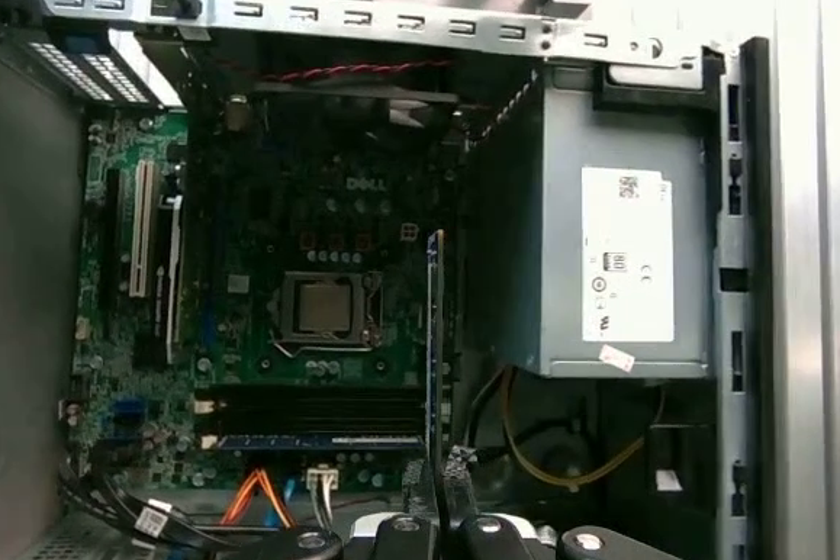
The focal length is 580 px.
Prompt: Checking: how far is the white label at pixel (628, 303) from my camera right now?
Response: I'd estimate 0.257 meters.

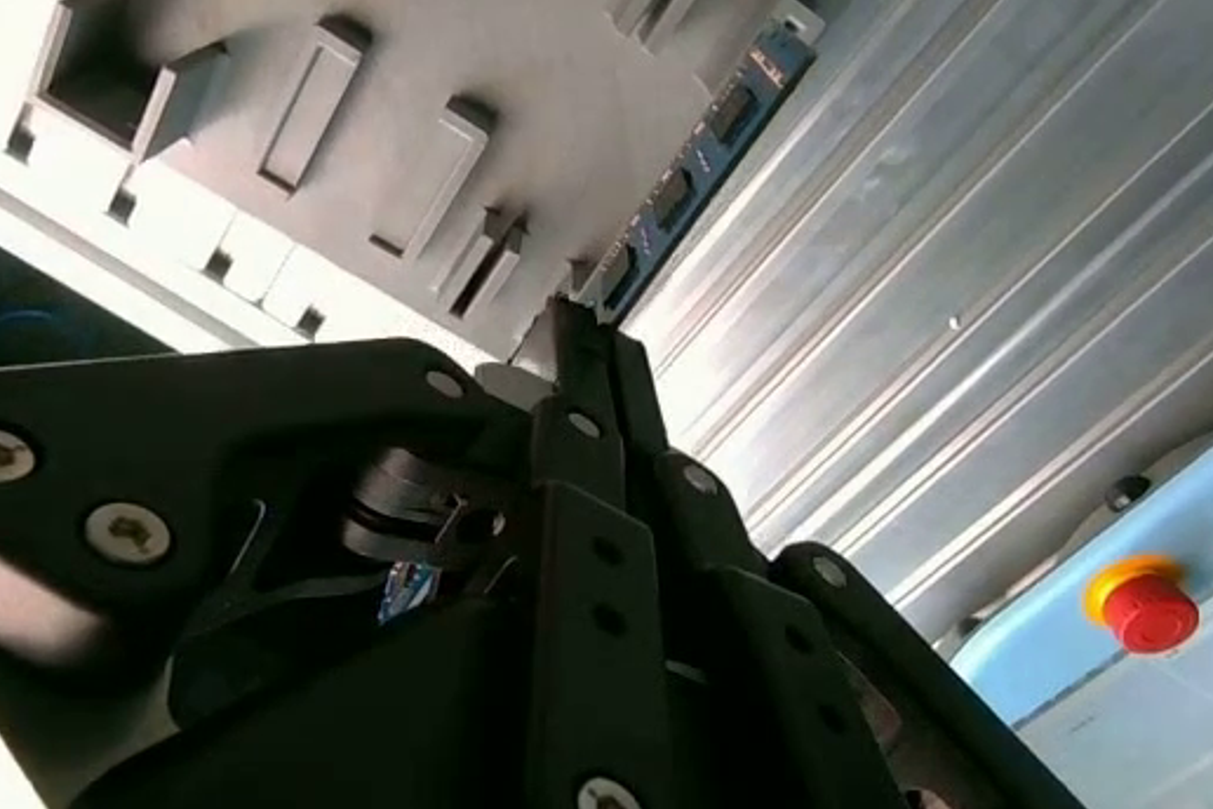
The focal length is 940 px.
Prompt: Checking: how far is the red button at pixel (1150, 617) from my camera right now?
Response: I'd estimate 0.334 meters.

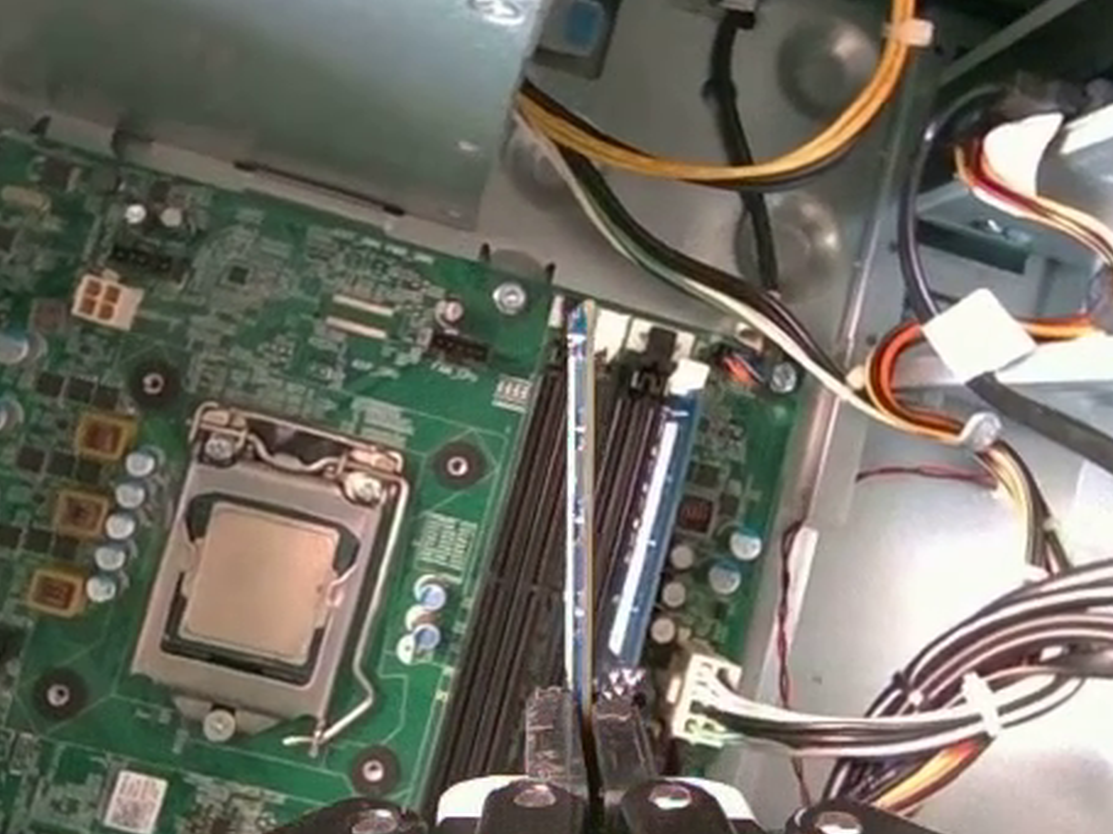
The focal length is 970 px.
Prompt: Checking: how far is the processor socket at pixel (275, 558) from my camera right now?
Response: I'd estimate 0.226 meters.

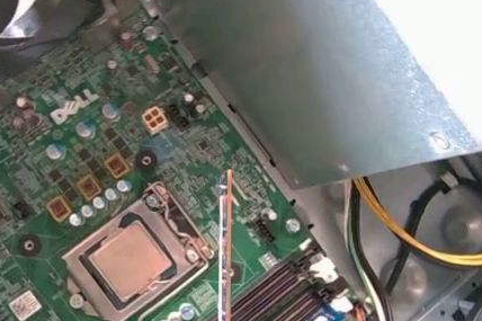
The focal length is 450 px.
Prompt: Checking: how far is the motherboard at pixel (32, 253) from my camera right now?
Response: I'd estimate 0.230 meters.

